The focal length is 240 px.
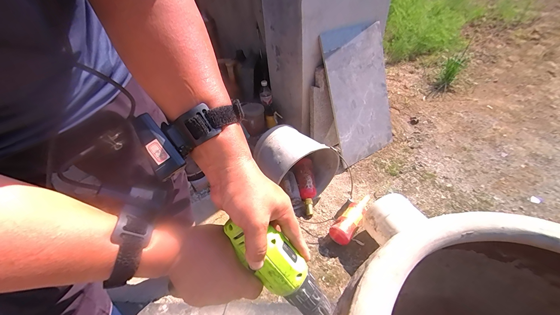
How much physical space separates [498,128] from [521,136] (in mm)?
95

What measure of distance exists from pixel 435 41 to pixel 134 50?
2.234 meters

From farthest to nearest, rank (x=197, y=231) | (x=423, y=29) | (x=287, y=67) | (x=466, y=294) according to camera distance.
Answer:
1. (x=423, y=29)
2. (x=287, y=67)
3. (x=466, y=294)
4. (x=197, y=231)

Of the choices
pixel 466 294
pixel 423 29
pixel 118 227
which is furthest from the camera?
pixel 423 29

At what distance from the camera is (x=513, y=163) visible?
1.036 m

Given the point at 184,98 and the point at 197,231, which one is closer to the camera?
the point at 184,98

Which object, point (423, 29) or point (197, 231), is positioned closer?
point (197, 231)

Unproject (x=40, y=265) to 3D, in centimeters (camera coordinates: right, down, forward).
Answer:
(-19.4, 8.8, 19.5)

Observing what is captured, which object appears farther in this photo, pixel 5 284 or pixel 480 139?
pixel 480 139

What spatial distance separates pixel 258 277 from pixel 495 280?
0.549 meters

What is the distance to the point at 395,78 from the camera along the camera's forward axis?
1695mm

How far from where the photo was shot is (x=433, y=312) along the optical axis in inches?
22.95

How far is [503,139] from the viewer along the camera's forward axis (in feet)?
3.763

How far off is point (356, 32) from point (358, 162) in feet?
1.912

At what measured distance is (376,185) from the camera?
1055 mm

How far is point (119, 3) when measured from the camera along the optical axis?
8.81 inches

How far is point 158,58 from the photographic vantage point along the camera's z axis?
24.0 centimetres

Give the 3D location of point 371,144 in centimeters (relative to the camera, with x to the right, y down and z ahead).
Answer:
(45.3, -6.2, 119.7)

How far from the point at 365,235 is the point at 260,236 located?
0.725 m

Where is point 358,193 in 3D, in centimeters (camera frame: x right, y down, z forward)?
(34.3, 15.9, 104.8)

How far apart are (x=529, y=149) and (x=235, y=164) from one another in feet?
4.659

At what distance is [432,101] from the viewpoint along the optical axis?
1.480 m

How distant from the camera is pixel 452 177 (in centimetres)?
103.1
